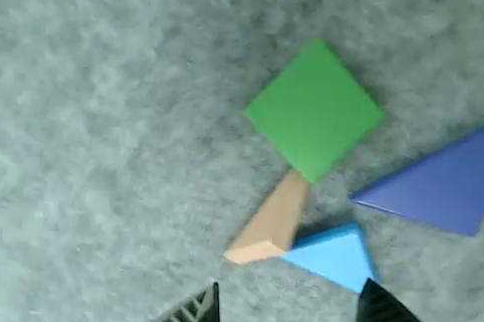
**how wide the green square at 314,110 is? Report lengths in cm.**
3.5 cm

